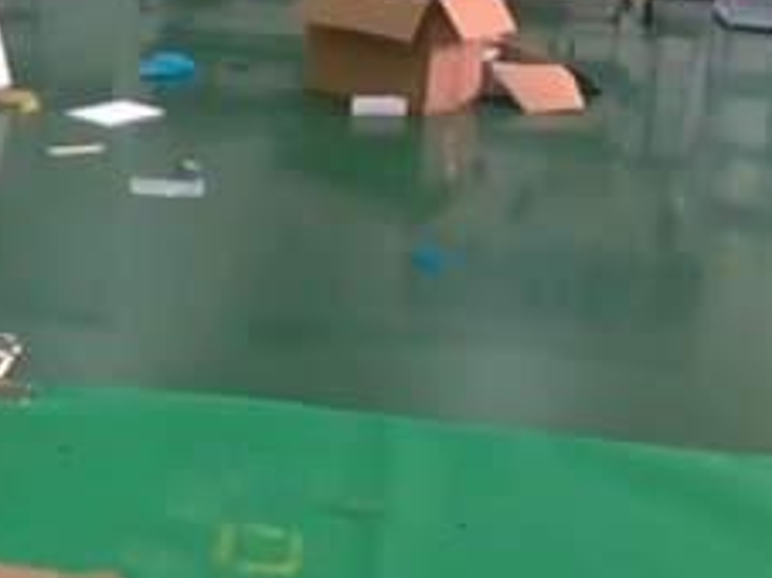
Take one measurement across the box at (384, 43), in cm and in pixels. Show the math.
Real span: about 59.5 cm
Endpoints: (304, 36), (484, 53)
Span in the image = sqrt((484 - 304)^2 + (53 - 36)^2) = 181 px
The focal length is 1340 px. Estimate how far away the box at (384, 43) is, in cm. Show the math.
Distance from the camera = focal length * real span / span in the image = 1340 * 59.5 / 181 = 440.5 cm
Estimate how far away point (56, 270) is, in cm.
295.6
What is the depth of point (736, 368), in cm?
263.1
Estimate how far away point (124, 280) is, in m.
2.940
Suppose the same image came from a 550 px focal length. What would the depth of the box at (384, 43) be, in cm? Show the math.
Distance from the camera = focal length * real span / span in the image = 550 * 59.5 / 181 = 180.8 cm
